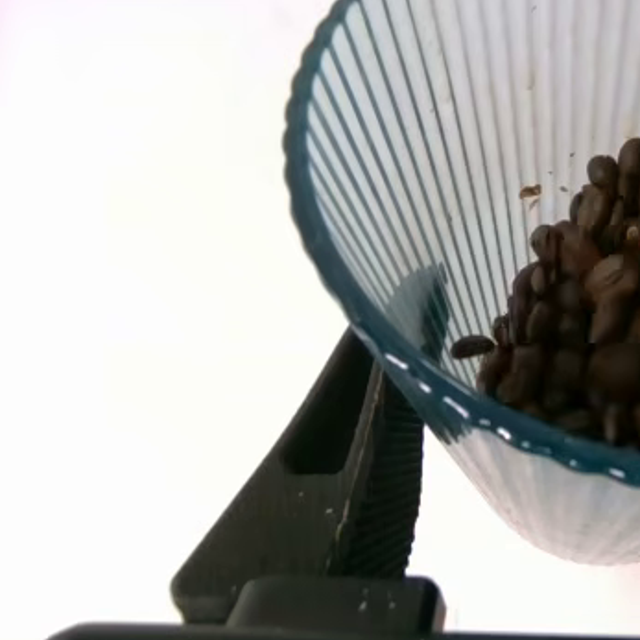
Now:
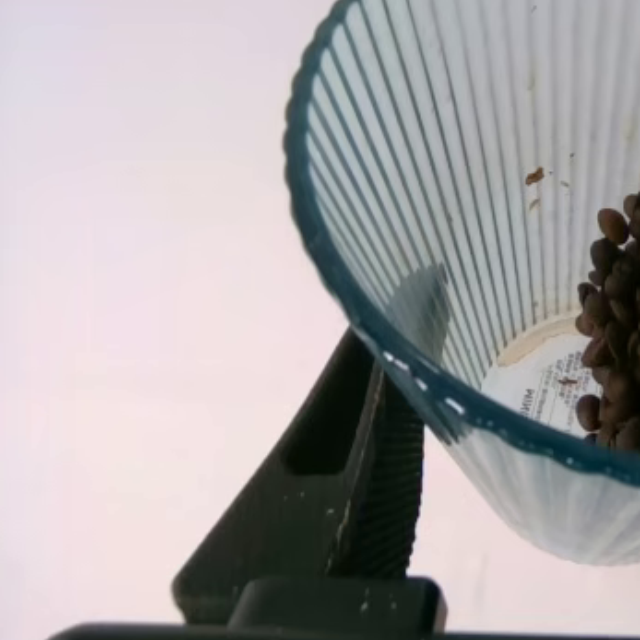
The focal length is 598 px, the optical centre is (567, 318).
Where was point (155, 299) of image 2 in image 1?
[62, 394]
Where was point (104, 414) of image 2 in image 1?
[17, 523]
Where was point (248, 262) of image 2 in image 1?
[161, 343]
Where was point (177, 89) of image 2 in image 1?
[59, 168]
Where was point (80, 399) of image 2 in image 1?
out of view
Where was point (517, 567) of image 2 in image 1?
[490, 621]
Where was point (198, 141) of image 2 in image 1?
[89, 221]
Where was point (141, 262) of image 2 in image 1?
[40, 357]
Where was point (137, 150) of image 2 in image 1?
[21, 237]
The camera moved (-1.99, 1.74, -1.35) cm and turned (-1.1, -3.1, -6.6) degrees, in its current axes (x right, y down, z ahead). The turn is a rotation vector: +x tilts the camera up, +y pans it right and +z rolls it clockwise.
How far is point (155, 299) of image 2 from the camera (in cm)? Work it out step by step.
In image 1: (62, 394)
Lens distortion: too large to triangulate
Depth by eye ≈ 40.1 cm
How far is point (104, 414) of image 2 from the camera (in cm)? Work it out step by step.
In image 1: (17, 523)
Lens distortion: too large to triangulate
Depth by eye ≈ 42.6 cm
